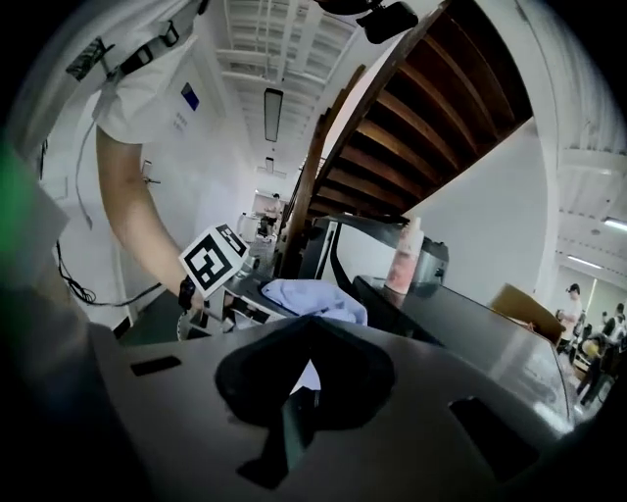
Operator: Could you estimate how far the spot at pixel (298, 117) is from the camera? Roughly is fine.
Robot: 73 inches, roughly.
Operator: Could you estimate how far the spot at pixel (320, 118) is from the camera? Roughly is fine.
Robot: 57 inches, roughly.
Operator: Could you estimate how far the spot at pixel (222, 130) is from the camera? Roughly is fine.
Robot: 57 inches, roughly.
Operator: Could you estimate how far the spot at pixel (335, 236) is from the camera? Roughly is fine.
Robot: 32 inches, roughly.
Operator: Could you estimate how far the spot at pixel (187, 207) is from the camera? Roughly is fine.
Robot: 50 inches, roughly.
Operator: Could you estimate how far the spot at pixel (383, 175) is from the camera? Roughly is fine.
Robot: 51 inches, roughly.
